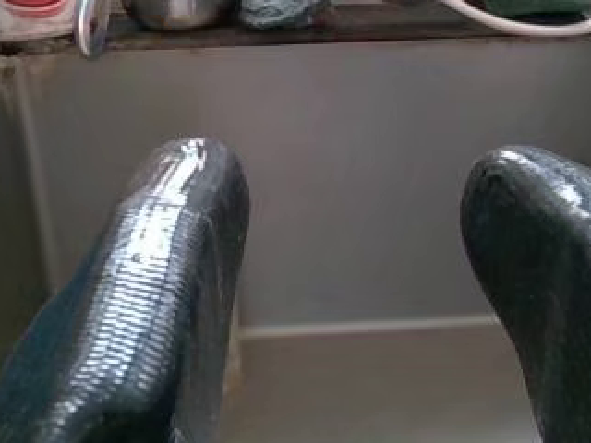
Q1. How far is the spot at (224, 11) from me, looking through this camera?
[A] 0.865 m
[B] 0.461 m
[C] 0.246 m
A1. B

Q2. How much farther from the camera is the spot at (488, 82) than the spot at (237, 178)?
[A] 0.755 m
[B] 0.380 m
A2. B

Q3. Give me the range from the camera to the spot at (133, 233).
[A] 0.128 m
[B] 0.071 m
[C] 0.229 m
A3. B

Q4. How far off is the spot at (342, 432) from whoever took this picture?
[A] 0.677 m
[B] 0.482 m
[C] 0.950 m
A4. B

Q5. I want to know how far the spot at (23, 235) is from the camera.
[A] 0.919 m
[B] 0.474 m
A5. B

